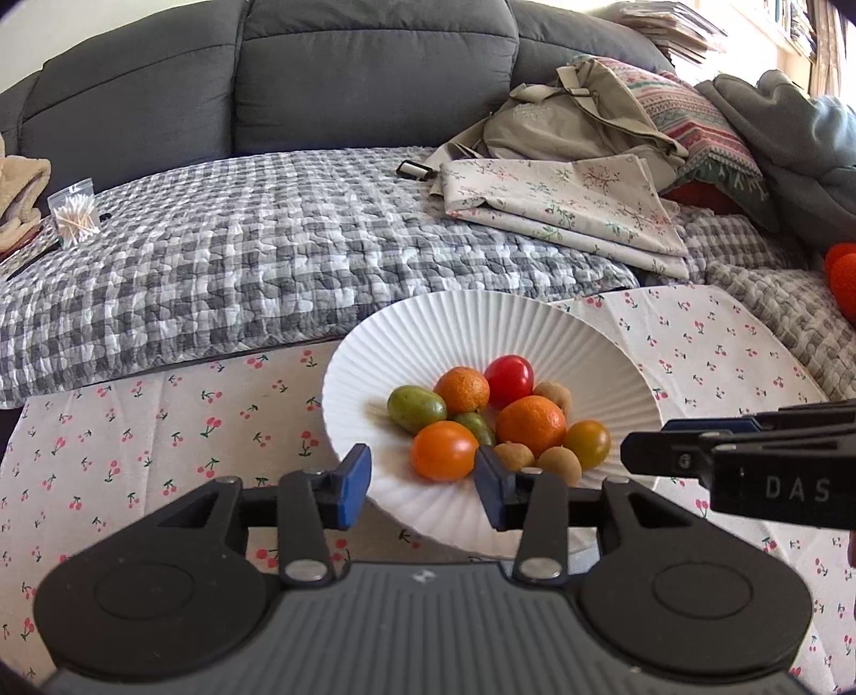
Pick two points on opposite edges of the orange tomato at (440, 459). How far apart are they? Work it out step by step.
Physical size ≈ 3.2 cm
Edges: (436, 481), (450, 421)
Apparent size = √((450 − 436)² + (481 − 421)²) = 62 px
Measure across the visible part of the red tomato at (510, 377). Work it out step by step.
Physical size ≈ 3.0 cm
Edges: (490, 387), (531, 368)
Apparent size = √((531 − 490)² + (387 − 368)²) = 45 px
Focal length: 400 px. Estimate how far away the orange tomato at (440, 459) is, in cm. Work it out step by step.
Distance from the camera = focal length × physical size ÷ apparent size = 400 × 3.2 ÷ 62 = 20.6 cm
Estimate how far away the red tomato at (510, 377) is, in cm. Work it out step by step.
Distance from the camera = focal length × physical size ÷ apparent size = 400 × 3.0 ÷ 45 = 26.7 cm
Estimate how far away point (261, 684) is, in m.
0.035
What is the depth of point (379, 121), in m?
0.654
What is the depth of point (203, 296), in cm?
30.0
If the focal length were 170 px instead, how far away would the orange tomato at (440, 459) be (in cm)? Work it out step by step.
Distance from the camera = focal length × physical size ÷ apparent size = 170 × 3.2 ÷ 62 = 8.8 cm
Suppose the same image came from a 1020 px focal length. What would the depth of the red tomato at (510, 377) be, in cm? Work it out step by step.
Distance from the camera = focal length × physical size ÷ apparent size = 1020 × 3.0 ÷ 45 = 68.0 cm
